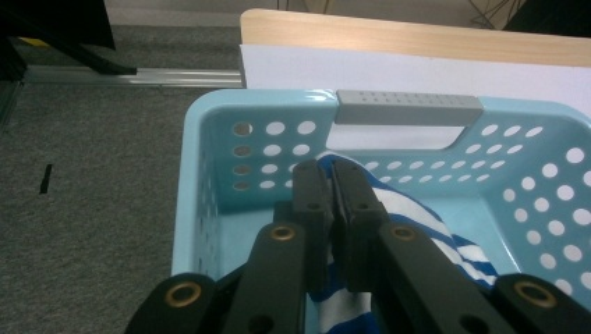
With the gripper opened to 0.04 m, will the grey handle fit between the fingers? Answer in JSON.
Answer: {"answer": true}
For the striped fabric and the grey handle, whose distance to the camera is larger? Answer in JSON.
Answer: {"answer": "grey handle"}
